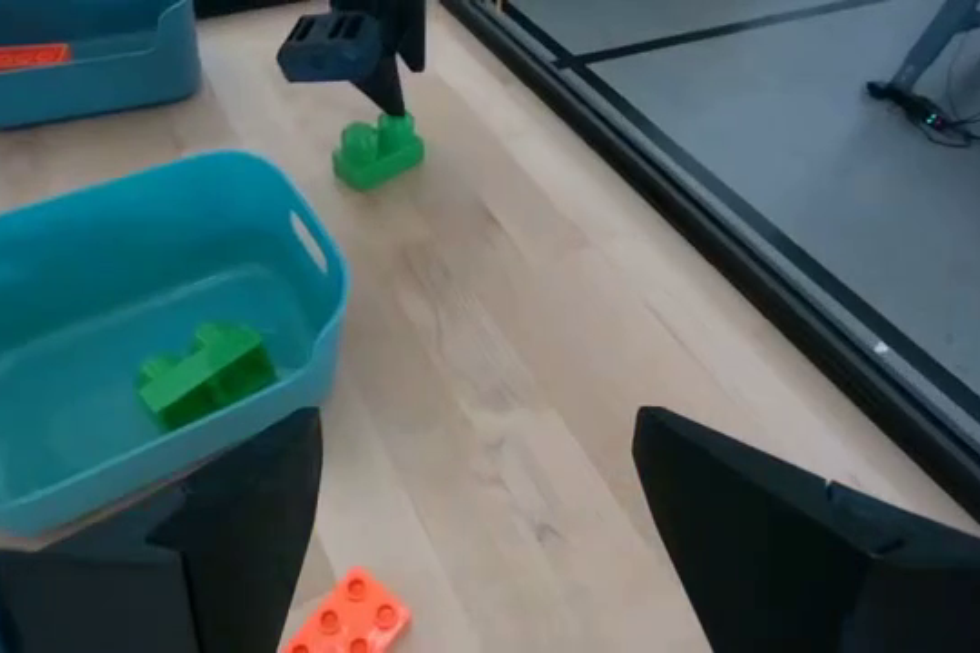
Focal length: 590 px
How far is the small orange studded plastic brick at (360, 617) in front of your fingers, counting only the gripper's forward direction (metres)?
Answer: Roughly 0.084 m ahead of the tips.
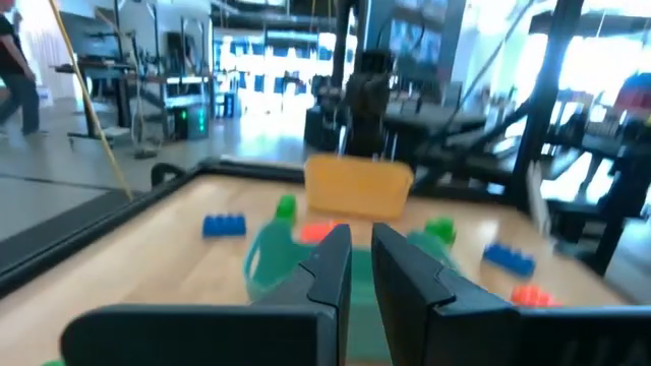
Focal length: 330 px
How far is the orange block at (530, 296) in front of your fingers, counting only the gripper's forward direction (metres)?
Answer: Roughly 0.225 m ahead of the tips.
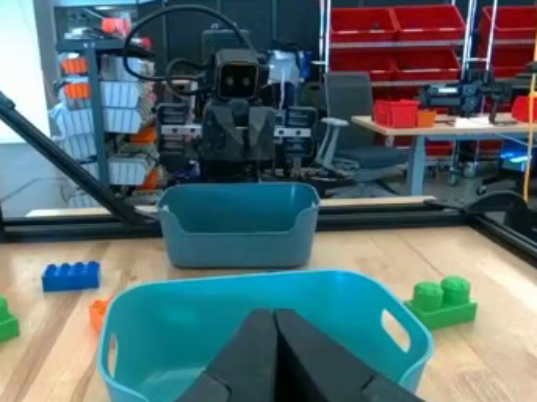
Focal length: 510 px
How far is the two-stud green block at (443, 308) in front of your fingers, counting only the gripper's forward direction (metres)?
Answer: Roughly 0.327 m ahead of the tips.
